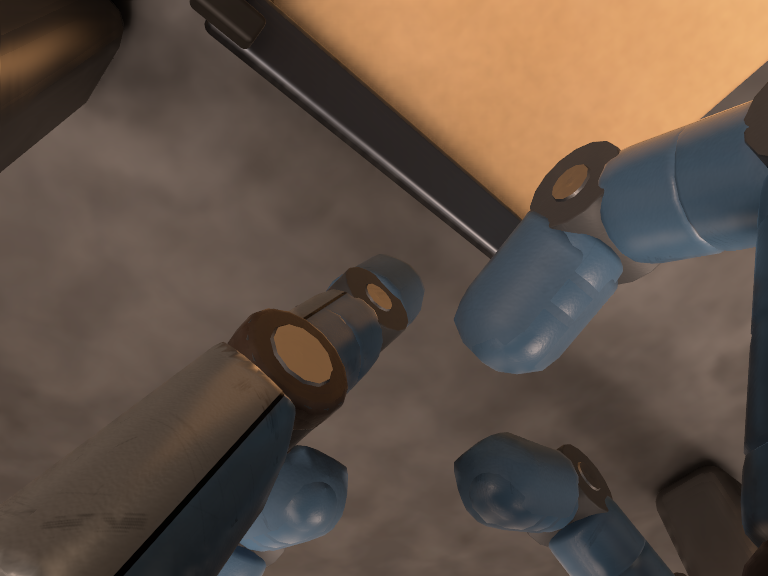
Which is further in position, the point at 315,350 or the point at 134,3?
the point at 134,3

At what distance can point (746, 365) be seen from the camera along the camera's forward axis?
0.332 m

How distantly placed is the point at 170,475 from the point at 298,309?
5.4 centimetres

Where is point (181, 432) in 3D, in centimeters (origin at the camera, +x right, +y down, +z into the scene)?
(-2.5, 1.8, 7.4)

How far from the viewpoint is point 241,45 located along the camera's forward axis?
0.184m

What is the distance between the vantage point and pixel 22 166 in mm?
251

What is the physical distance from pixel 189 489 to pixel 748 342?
33.5 cm

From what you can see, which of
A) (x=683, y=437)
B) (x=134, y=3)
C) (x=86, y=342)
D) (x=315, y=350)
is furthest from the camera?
(x=683, y=437)

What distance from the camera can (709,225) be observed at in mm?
89

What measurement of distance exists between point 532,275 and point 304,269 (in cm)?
19.0

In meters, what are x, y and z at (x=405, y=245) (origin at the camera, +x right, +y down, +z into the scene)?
(0.010, -0.020, 0.280)

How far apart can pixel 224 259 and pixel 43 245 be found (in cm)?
8.1

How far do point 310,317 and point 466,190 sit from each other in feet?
0.414

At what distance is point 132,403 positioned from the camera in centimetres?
33.0

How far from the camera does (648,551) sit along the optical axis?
0.149 m

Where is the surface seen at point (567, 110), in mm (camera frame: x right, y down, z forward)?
(68, -66, 222)

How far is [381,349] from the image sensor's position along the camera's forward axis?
14.1 centimetres

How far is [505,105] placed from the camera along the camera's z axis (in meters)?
0.220

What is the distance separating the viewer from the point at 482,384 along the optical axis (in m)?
0.332

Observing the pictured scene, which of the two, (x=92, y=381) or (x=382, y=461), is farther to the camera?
(x=382, y=461)

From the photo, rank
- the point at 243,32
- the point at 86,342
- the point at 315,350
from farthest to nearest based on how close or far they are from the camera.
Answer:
the point at 86,342, the point at 243,32, the point at 315,350

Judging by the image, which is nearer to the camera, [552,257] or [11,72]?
[552,257]

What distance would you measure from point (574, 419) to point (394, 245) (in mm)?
161
